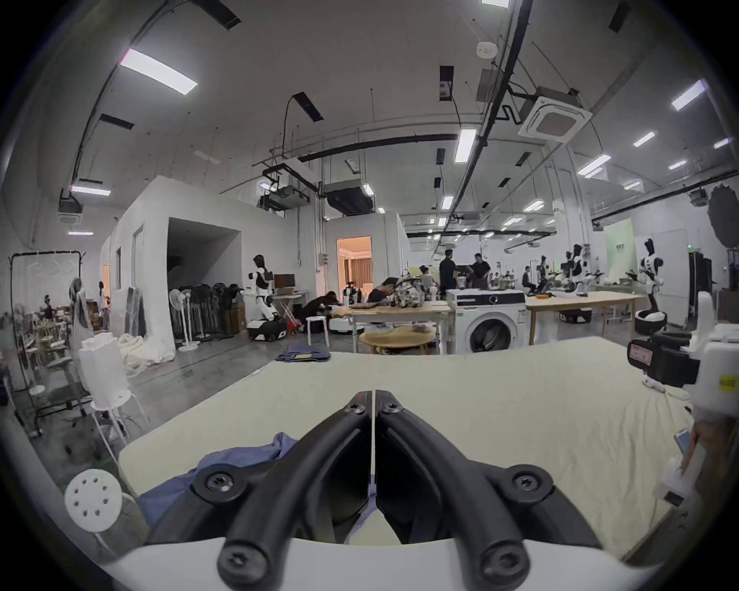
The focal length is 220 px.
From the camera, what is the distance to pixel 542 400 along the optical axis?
1.756 feet

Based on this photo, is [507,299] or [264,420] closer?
[264,420]

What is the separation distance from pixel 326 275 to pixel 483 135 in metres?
5.832

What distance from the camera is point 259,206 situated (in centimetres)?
547.0

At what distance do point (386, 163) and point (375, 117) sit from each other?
2563mm

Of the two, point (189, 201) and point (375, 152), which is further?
point (375, 152)

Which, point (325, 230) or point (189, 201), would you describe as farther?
point (325, 230)

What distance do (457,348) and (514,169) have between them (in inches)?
349.53

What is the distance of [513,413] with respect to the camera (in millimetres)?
523

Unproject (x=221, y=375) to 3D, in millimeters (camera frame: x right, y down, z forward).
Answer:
(-1798, 957, 2153)

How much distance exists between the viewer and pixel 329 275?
6987mm

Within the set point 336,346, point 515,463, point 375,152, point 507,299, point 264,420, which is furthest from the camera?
point 375,152

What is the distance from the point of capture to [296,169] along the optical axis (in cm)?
392.7

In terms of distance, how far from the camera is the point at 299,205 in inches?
242.61

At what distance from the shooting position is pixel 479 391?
0.697m

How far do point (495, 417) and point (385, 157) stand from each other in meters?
7.991

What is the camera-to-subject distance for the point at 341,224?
6.863 m

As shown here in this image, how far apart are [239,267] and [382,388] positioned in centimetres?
500.3

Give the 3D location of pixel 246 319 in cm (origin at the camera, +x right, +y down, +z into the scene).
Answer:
(-288.6, 54.0, 457.9)

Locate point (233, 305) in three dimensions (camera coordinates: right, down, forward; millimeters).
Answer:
(-3055, 208, 4319)

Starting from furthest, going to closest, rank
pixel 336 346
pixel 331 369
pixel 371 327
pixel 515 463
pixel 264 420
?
pixel 336 346, pixel 371 327, pixel 331 369, pixel 264 420, pixel 515 463

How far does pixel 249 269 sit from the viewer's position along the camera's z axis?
4.782 meters

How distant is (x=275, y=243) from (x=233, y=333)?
9.149 ft
